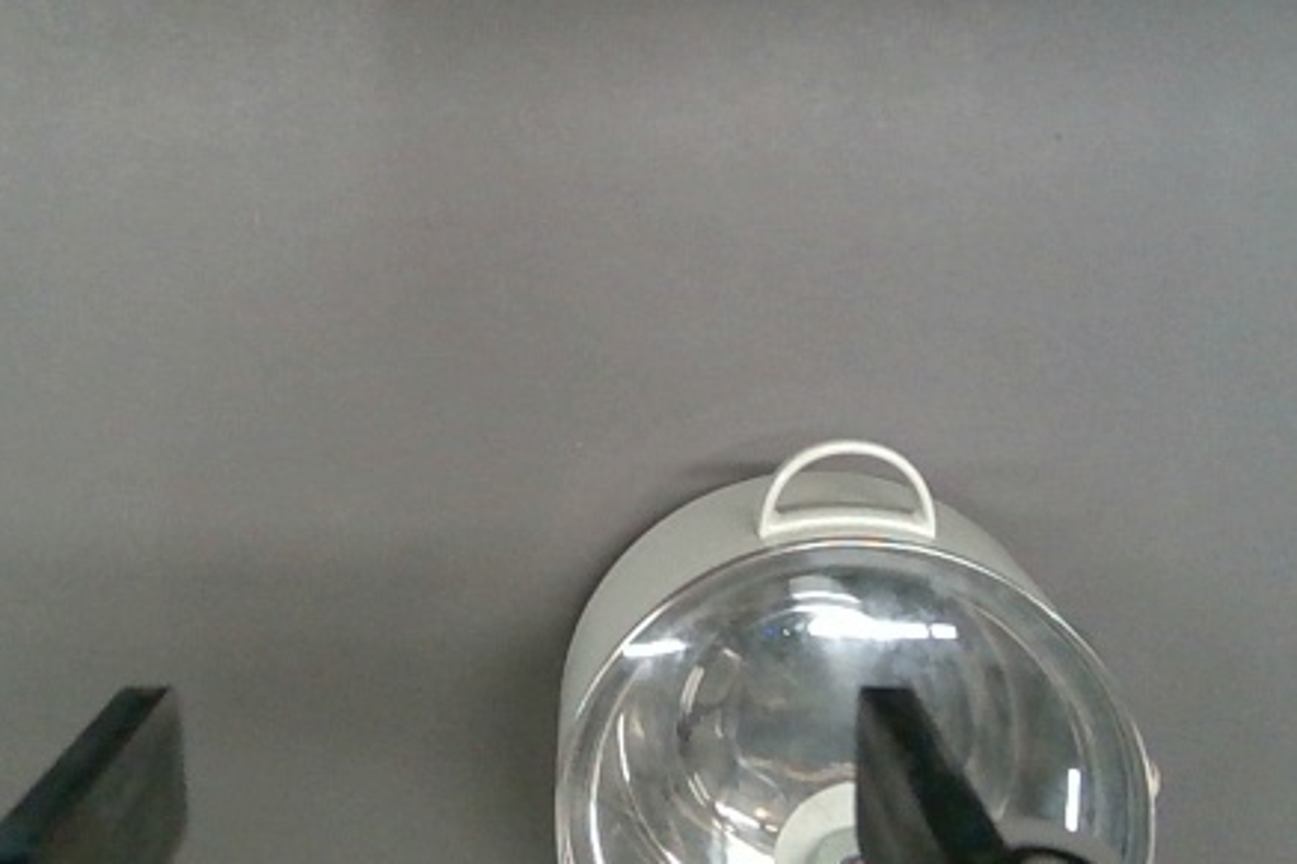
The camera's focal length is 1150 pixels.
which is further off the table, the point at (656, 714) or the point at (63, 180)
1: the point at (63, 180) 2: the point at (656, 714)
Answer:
2
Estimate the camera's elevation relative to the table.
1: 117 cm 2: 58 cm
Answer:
2
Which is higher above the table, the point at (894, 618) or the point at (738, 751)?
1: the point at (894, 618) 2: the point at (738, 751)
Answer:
1
